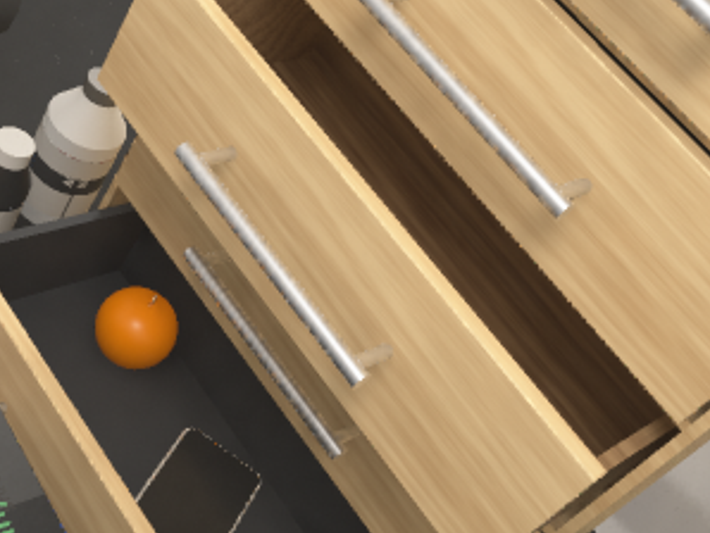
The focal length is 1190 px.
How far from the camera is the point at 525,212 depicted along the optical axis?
623 millimetres

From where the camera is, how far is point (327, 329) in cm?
59.7

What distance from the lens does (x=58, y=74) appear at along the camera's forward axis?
106.9 cm

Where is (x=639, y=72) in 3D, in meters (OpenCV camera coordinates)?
(0.133, -0.092, 0.580)

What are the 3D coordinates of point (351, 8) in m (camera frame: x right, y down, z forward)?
(-0.002, -0.144, 0.665)

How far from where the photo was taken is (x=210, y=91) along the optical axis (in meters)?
0.659

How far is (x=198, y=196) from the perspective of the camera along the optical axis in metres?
0.685

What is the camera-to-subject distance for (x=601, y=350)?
29.82 inches

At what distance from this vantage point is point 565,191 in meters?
0.578

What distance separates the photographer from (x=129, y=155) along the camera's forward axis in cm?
81.9

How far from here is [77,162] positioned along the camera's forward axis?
0.890m
